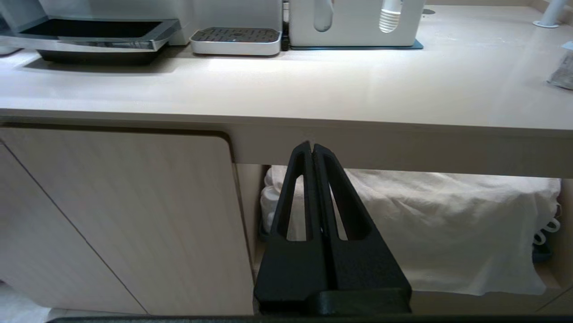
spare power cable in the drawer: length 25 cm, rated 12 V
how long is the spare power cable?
25 cm
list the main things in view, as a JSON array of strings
["white countertop", "wood-grain cabinet panels", "white cloth", "black gripper fingers", "drip tray", "silver and black appliance", "white appliance with slots"]
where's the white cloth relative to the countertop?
under the countertop
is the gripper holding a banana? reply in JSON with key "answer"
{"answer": "no"}
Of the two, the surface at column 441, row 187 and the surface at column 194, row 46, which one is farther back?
Depth comparison of the surface at column 441, row 187 and the surface at column 194, row 46: the farther is the surface at column 441, row 187.
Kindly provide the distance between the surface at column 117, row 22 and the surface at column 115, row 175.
The Euclidean distance from the surface at column 117, row 22 to the surface at column 115, row 175 measures 325 mm.
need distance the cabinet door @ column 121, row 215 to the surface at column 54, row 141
The vector from the cabinet door @ column 121, row 215 to the surface at column 54, row 141 has a length of 209 mm.
